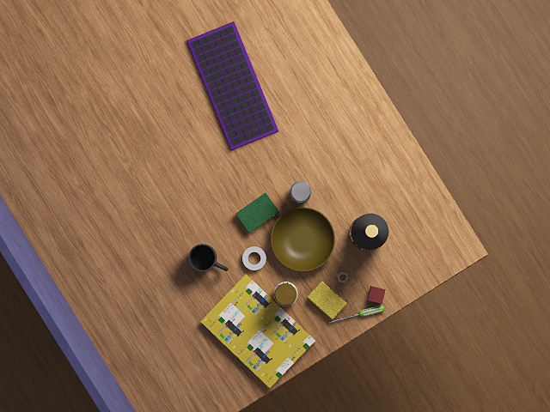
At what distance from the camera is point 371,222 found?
4.800m

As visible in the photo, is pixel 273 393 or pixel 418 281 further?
pixel 273 393

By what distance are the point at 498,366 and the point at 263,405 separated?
71.1 centimetres

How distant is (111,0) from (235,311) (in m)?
0.848

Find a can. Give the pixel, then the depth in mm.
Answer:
(300, 192), 4945 mm

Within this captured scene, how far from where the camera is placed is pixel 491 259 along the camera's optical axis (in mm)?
6005

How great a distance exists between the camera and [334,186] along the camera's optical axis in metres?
5.079

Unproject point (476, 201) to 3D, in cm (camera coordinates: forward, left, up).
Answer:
(601.0, -60.2, 1.4)

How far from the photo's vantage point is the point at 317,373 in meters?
5.998

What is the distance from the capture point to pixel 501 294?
19.692 ft

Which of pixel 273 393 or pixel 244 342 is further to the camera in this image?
pixel 273 393

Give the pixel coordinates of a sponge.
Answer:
[326, 299]

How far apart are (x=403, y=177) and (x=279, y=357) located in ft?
1.809

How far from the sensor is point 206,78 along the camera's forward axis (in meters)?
5.071

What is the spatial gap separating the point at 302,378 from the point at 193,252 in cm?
104.7

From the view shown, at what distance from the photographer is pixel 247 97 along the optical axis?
16.632 ft

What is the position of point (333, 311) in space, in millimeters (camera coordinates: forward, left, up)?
(5041, -145, -264)

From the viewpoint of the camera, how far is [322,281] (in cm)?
504.4

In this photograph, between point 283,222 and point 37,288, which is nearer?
point 37,288
